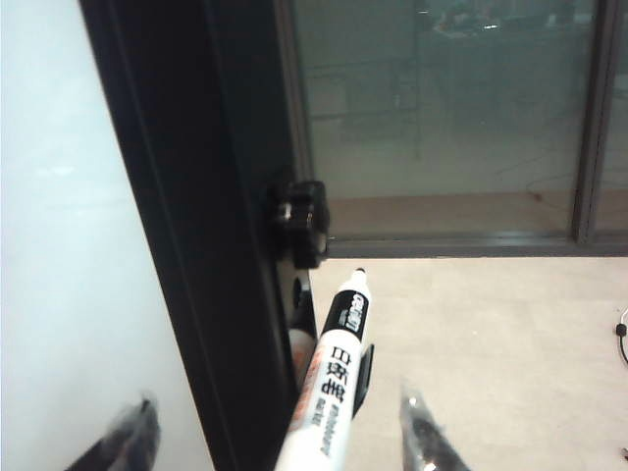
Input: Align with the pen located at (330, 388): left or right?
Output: Right, as far as I can tell.
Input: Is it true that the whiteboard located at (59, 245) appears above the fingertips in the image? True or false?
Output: True.
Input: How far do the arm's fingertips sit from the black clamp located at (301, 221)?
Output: It's 4.2 cm.
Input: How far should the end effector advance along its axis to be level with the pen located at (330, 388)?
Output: 1.8 cm from the fingertips.
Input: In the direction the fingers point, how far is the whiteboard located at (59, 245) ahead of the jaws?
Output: Still 4.4 cm.
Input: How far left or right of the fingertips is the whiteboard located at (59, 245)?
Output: Estimate: 6.6 cm to the left.
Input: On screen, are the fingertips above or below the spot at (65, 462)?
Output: In the photo, the fingertips are above the spot at (65, 462).
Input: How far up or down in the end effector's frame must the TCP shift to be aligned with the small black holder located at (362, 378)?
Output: It's 2.2 cm down.
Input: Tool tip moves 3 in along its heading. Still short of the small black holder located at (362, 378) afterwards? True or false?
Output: false
